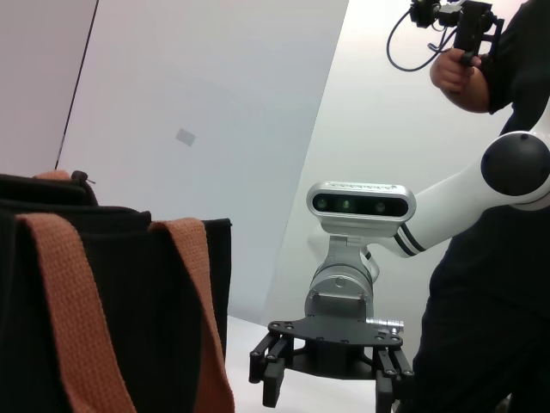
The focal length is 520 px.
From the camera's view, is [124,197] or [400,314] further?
[400,314]

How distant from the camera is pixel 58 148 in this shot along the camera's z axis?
0.90 metres

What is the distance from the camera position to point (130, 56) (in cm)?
87.5

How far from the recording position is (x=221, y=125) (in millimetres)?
874

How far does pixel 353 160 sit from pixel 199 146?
2.582 feet

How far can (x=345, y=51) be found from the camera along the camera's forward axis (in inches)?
61.28

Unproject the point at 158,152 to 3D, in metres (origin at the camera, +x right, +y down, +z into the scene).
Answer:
(-0.187, -0.095, 0.887)

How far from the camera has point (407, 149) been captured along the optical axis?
62.04 inches

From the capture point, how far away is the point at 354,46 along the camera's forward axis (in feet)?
5.10

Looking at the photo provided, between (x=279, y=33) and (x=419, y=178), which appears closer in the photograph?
(x=279, y=33)

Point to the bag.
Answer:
[119, 309]

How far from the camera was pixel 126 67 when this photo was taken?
87.8 centimetres

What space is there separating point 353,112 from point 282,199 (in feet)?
2.55

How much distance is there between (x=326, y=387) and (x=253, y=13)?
1.903ft

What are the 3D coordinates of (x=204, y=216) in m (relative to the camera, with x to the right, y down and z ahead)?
(-0.110, 0.013, 0.890)

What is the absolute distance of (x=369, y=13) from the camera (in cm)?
154.5

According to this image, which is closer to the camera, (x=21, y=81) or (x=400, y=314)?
(x=21, y=81)

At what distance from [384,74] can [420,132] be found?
0.20 meters
